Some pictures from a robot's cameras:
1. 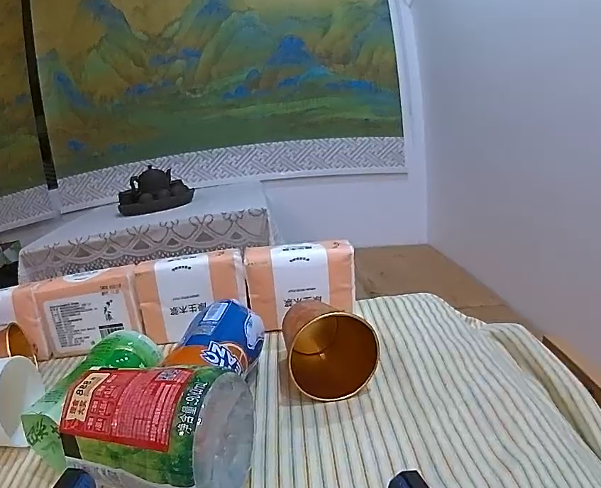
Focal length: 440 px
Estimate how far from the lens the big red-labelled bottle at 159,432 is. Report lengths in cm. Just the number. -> 19.3
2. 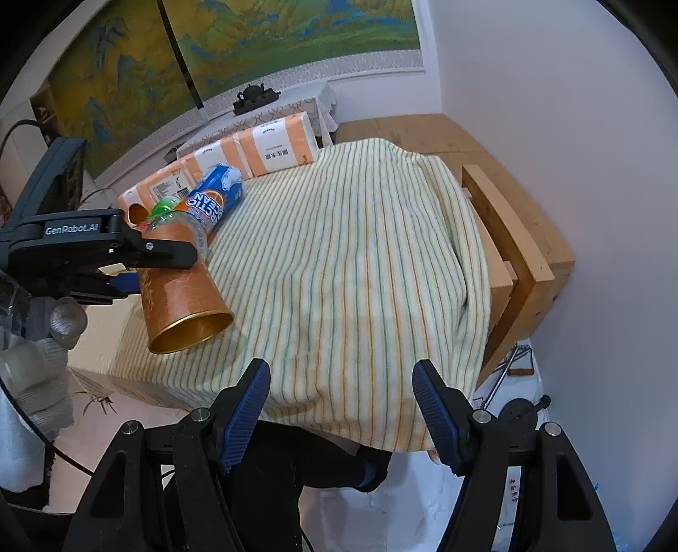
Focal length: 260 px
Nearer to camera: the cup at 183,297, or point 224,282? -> cup at 183,297
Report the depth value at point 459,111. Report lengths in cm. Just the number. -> 109.6
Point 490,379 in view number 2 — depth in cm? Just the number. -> 79.7
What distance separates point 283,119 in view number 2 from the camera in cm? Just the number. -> 33.6
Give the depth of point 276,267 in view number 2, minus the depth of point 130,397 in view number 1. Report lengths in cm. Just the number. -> 3.9
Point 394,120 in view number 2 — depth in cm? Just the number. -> 135.8
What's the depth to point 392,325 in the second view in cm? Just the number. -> 18.0
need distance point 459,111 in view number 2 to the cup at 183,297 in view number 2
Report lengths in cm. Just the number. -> 160.3
